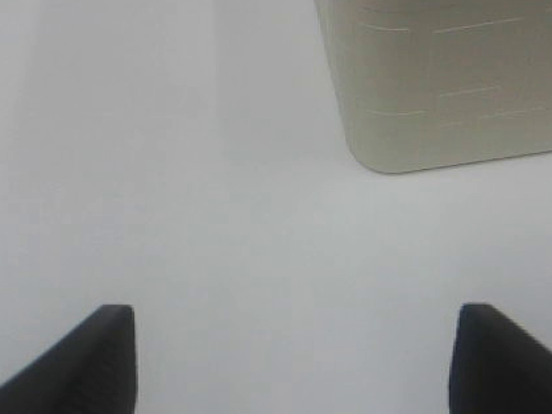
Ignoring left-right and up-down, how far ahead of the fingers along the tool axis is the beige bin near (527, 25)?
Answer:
Approximately 24 cm
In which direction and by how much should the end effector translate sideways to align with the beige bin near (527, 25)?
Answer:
Right by 12 cm
